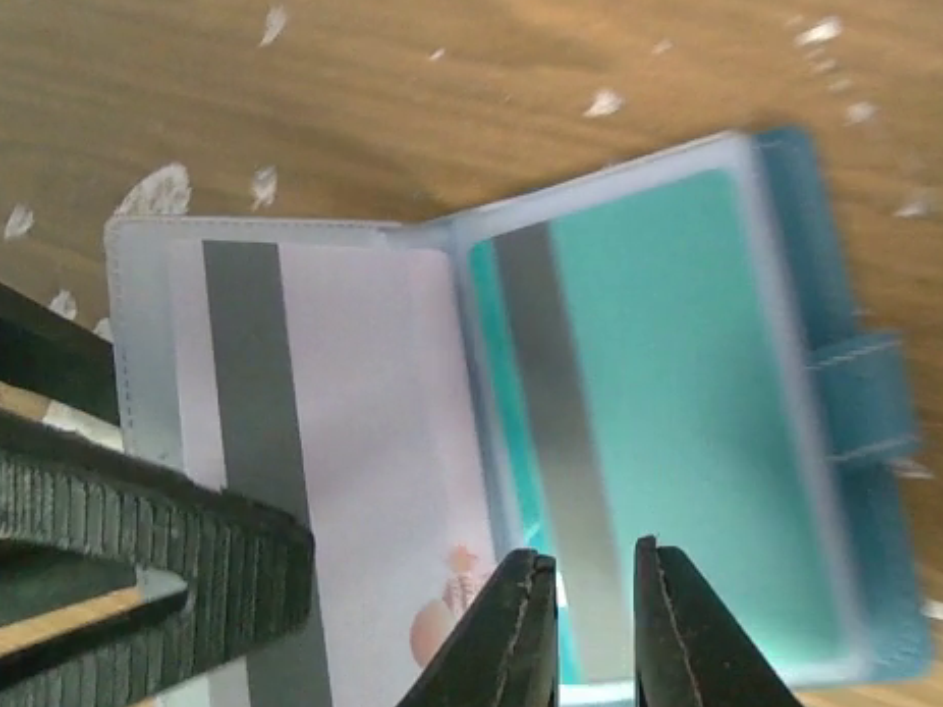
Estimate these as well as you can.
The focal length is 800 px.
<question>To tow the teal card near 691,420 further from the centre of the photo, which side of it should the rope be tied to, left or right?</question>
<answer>right</answer>
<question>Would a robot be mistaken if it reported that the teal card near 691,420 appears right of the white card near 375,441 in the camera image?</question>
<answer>no</answer>
